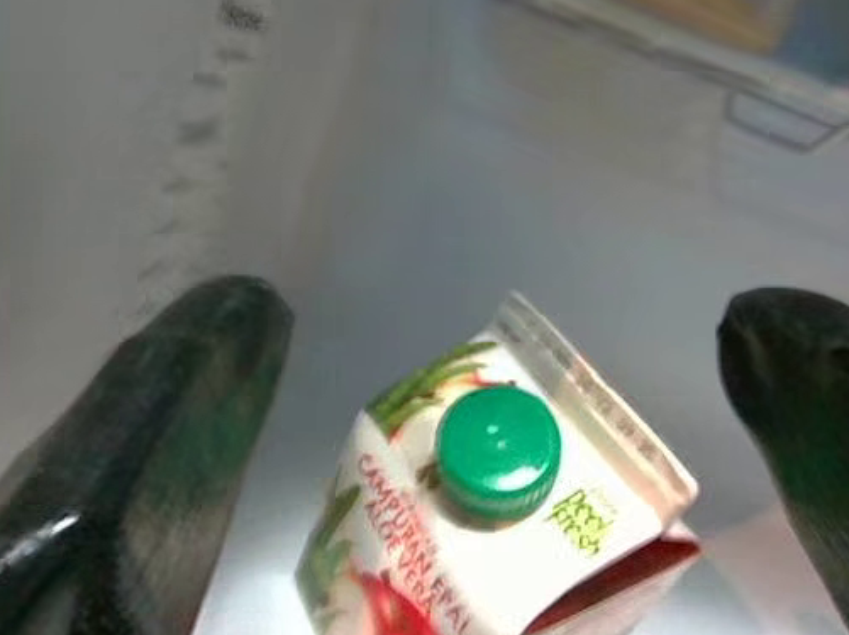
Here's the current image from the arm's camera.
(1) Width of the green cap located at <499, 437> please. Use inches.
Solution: roughly 1.0 inches
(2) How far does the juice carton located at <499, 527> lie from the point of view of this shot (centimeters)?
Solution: About 13.3 centimeters from the camera.
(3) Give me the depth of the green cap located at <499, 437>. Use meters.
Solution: Approximately 0.139 meters.
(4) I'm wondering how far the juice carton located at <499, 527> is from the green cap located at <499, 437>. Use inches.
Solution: The distance is about 0.7 inches.
